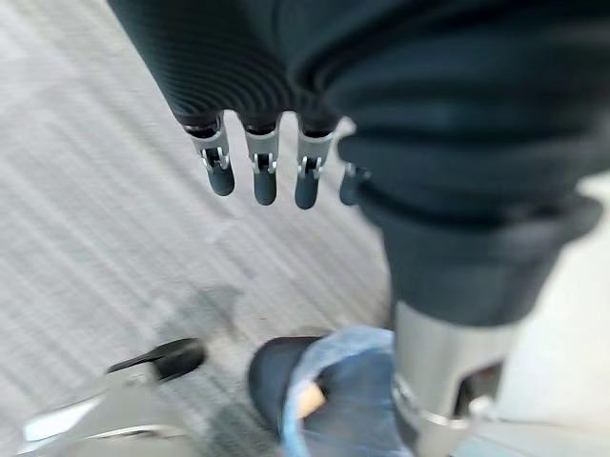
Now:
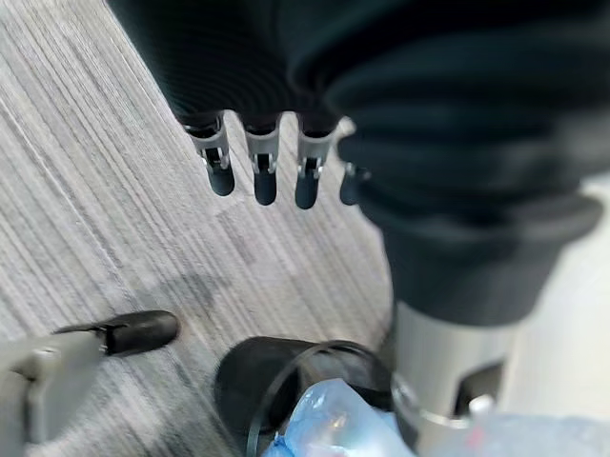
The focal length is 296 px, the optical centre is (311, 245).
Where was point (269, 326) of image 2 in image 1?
[281, 327]
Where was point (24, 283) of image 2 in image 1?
[70, 338]
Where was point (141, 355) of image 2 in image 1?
[183, 376]
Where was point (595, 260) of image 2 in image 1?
hidden
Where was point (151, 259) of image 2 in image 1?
[169, 294]
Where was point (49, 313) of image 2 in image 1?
[97, 359]
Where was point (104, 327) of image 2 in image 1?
[146, 360]
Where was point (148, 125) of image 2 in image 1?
[138, 180]
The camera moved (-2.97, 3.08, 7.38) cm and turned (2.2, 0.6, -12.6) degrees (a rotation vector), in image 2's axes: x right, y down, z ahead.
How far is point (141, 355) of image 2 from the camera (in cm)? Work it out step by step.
Match in image 1: (183, 376)
Lens distortion: small
Without the rotation = (183, 376) rotated by (-2.2, -0.6, 12.6) degrees = (150, 358)
Shift in x = 150 - 141 = 9 px, too small to triangulate
Estimated depth ~ 48.3 cm
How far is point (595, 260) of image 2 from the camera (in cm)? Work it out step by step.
Match in image 1: hidden, so can't triangulate
Estimated depth ~ 43.2 cm
